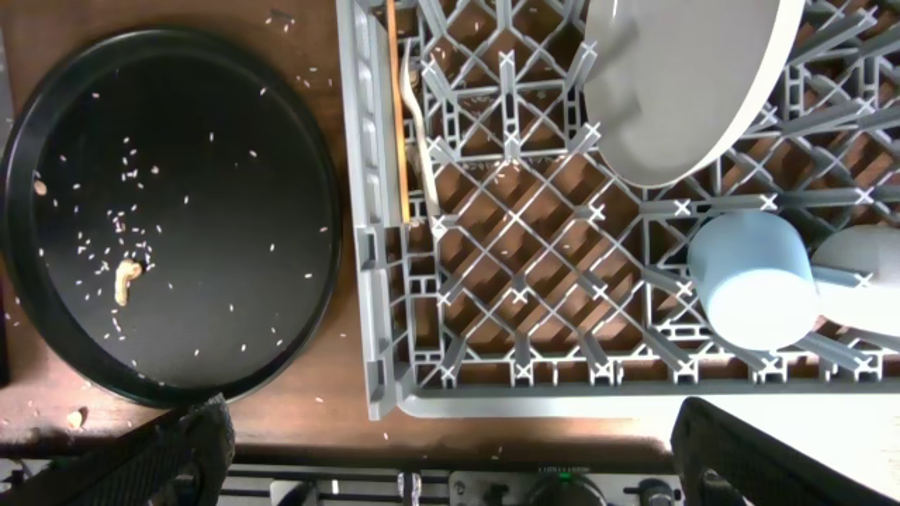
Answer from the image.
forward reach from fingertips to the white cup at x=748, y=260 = 18.7 cm
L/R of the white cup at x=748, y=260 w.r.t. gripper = right
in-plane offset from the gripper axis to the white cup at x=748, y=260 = right: 18.9 cm, down: 5.2 cm
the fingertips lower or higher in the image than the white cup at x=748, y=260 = lower
